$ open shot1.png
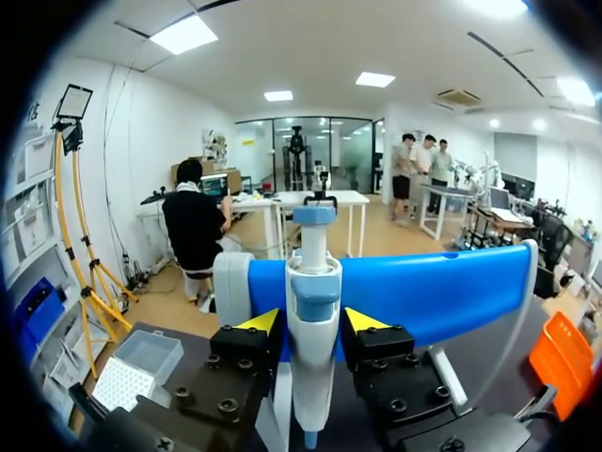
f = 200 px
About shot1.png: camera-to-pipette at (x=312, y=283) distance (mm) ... 74
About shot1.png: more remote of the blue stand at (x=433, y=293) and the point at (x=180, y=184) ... point at (x=180, y=184)
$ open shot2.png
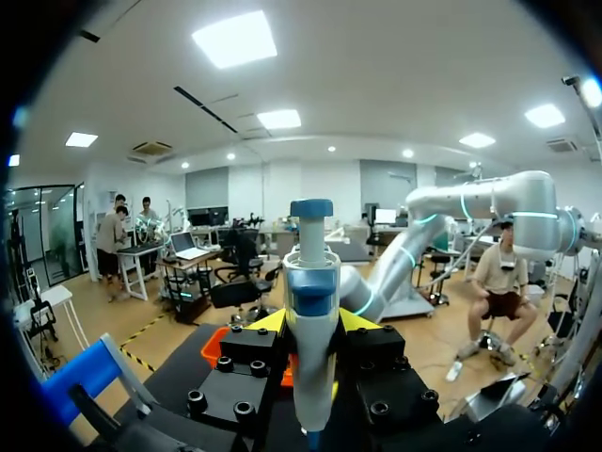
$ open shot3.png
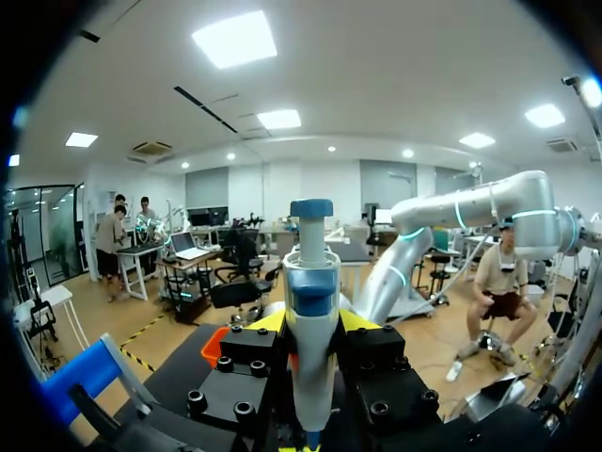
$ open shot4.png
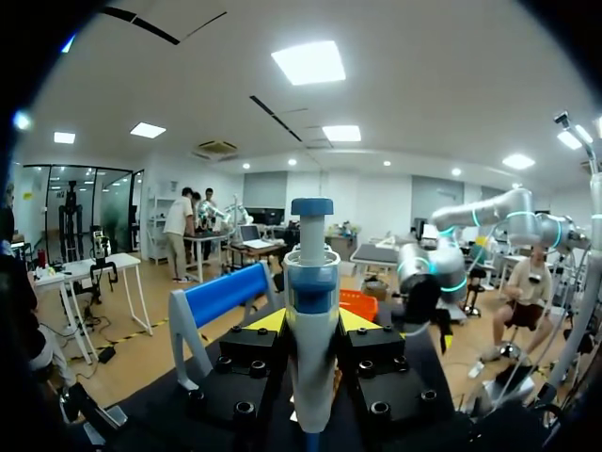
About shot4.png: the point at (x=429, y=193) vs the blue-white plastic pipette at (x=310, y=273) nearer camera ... blue-white plastic pipette at (x=310, y=273)
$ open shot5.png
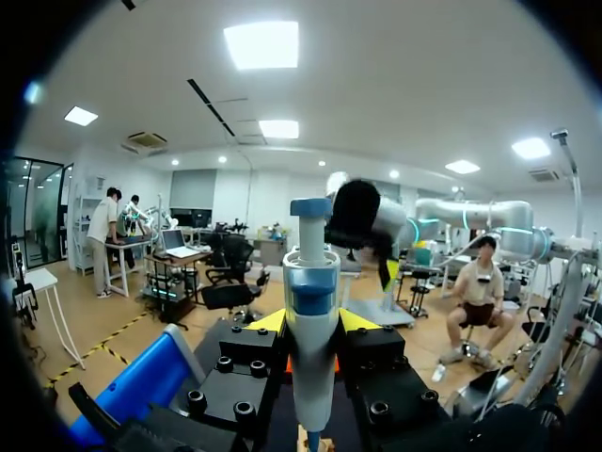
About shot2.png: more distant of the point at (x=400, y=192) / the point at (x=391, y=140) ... point at (x=400, y=192)
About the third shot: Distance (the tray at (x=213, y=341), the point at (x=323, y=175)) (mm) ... 4928
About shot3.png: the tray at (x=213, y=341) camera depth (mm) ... 487
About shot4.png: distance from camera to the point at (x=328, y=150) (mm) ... 3907
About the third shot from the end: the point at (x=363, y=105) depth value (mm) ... 2286
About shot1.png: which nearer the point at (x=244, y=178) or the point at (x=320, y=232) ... point at (x=320, y=232)
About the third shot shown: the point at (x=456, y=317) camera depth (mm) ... 1771
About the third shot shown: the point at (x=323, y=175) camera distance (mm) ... 5006
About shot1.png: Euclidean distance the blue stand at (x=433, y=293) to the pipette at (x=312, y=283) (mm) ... 87
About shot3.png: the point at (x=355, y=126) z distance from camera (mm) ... 3081
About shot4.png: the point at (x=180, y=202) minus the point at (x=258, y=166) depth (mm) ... -2654
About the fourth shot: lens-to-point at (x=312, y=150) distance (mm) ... 3982
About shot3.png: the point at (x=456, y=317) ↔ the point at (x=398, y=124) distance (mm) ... 3042
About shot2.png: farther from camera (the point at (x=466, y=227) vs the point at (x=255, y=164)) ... point at (x=255, y=164)
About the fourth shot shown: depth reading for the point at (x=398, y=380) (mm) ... 49
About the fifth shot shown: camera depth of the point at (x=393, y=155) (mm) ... 3609
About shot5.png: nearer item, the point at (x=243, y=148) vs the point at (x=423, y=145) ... point at (x=423, y=145)
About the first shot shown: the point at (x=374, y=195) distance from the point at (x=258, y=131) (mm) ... 3820
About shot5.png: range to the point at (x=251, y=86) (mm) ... 1667
